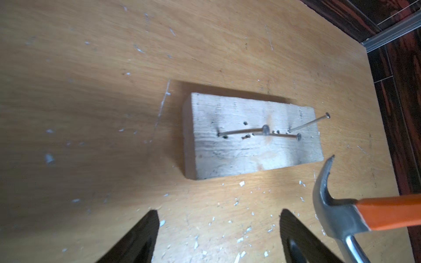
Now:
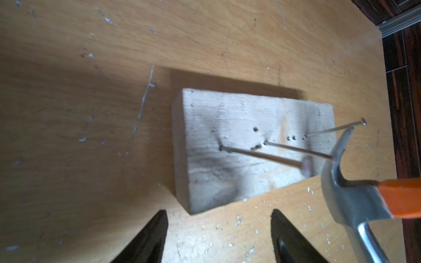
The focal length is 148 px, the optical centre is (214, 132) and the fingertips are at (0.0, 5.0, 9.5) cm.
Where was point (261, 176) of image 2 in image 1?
[250, 159]
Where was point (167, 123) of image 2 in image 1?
[179, 120]
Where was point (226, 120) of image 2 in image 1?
[222, 115]
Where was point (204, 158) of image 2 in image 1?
[206, 140]
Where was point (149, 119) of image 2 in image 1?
[166, 117]
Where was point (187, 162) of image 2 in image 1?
[194, 142]
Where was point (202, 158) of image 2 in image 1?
[204, 140]
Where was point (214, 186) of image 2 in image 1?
[213, 161]
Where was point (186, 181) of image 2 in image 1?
[193, 156]
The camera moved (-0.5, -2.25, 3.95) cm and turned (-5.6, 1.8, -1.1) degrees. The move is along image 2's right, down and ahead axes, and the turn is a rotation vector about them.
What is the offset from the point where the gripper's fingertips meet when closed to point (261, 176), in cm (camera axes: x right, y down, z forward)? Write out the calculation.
In image 1: (250, 159)
Lens distortion: small
With the camera's turn undone = (250, 159) rotated by (5.6, -1.8, 1.1) degrees = (244, 145)
Shift in y = 145 - 176 = -31 px
Pixels from centre = 145 - 132 = 13 px
Depth = (focal length * move down - pixels from centre * move ahead) / shift = (148 * (-2.25) - 13 * 3.95) / (-31) = (-333 - 51.35) / (-31) = -384.35 / (-31) = 12.4 cm
Right of the camera ~ 3.9 cm
Down from the camera ~ 3.5 cm
From the fingertips = (right, down, depth) - fingertips = (3.9, 3.5, 12.4) - (0.0, 5.0, 9.5) = (3.9, -1.5, 2.9) cm
Between the fingers? no
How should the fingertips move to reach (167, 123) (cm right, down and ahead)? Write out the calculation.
In image 1: (179, 120)
Lens distortion: small, but non-square pixels can throw off triangulation
Estimated depth ~ 12.7 cm
Right of the camera = (x - centre x) * depth / focal length = (167 - 214) * 12.7 / 148 = -4.0 cm
Down from the camera = (y - centre y) * depth / focal length = (123 - 132) * 12.7 / 148 = -0.8 cm
From the fingertips = (right, down, depth) - fingertips = (-4.0, -0.8, 12.7) - (0.0, 5.0, 9.5) = (-4.0, -5.8, 3.2) cm
Between the fingers? no
